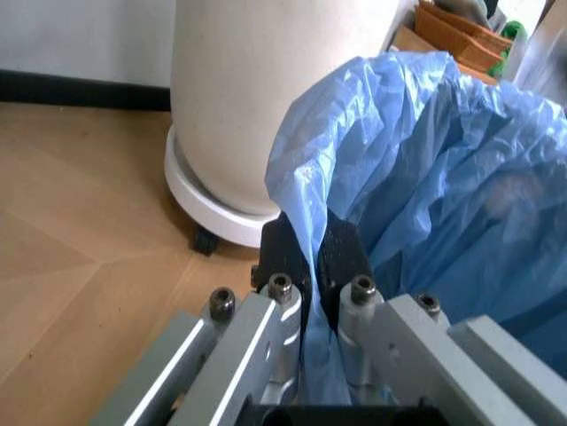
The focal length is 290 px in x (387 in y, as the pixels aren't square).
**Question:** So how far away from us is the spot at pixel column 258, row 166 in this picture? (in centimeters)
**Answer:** Approx. 52.5 centimeters

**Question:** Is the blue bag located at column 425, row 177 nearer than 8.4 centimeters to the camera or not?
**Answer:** No

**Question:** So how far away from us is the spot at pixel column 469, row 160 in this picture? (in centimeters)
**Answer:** Approx. 18.0 centimeters

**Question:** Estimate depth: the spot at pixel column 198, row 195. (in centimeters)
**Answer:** Approx. 59.1 centimeters

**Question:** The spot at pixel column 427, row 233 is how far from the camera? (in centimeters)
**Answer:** Approx. 19.3 centimeters

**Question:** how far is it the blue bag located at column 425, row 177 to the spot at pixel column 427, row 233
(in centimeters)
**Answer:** Approx. 2.9 centimeters

